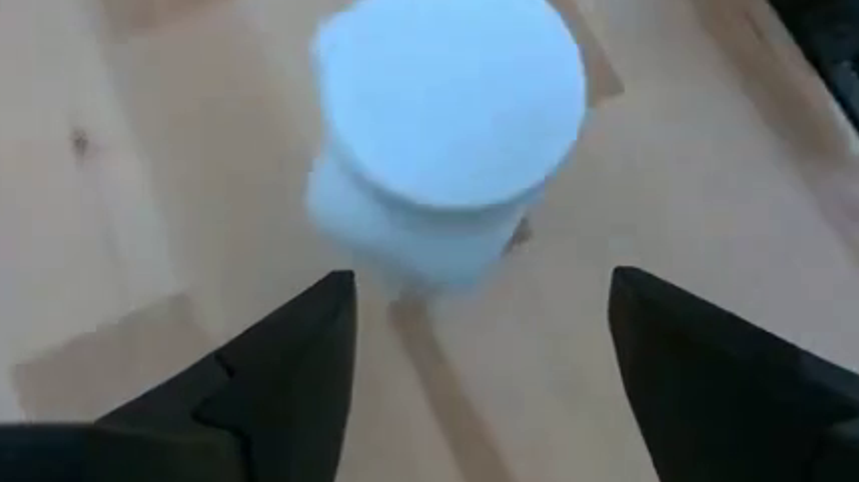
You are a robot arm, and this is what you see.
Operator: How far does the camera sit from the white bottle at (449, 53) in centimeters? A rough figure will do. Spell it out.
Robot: nine centimetres
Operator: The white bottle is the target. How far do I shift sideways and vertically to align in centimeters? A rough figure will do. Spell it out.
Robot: left: one centimetre / up: four centimetres
